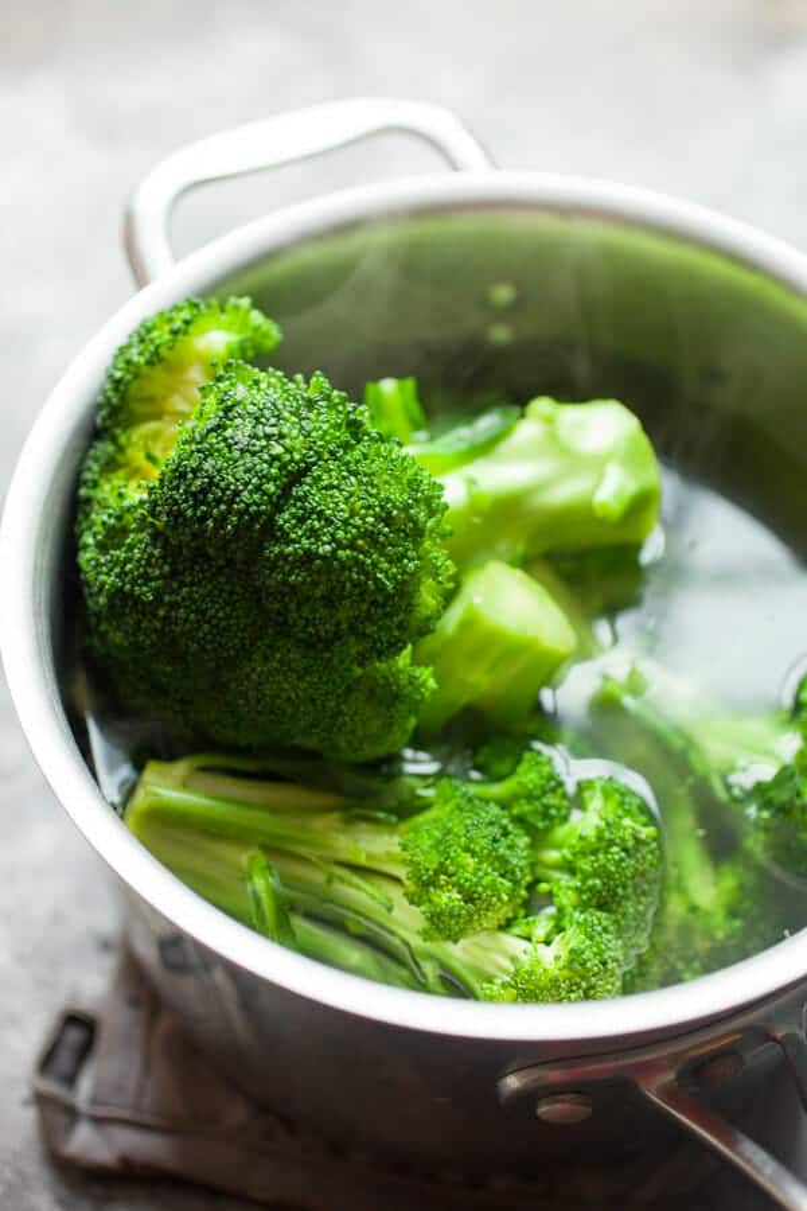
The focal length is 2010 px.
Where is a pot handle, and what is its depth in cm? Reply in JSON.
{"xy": [277, 154], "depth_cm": 49.4}
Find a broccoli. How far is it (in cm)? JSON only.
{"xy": [388, 880], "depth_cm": 45.3}
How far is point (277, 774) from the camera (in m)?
0.471
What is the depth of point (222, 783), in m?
0.463
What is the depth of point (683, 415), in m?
0.541
